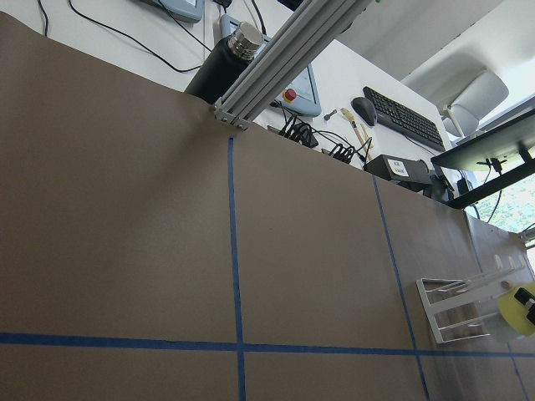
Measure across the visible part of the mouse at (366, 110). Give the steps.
Actual span ≈ 10.3 cm
Edge pixels: (355, 97), (376, 121)
Apparent span = √((376 - 355)² + (121 - 97)²) = 32 px
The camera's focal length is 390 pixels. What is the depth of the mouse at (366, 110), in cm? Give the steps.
Distance from the camera = focal length × actual span / apparent span = 390 × 10.3 / 32 = 125.5 cm
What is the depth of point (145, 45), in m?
0.80
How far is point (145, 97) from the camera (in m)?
0.59
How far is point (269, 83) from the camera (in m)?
0.60
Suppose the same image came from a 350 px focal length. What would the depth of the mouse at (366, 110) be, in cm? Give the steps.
Distance from the camera = focal length × actual span / apparent span = 350 × 10.3 / 32 = 112.7 cm
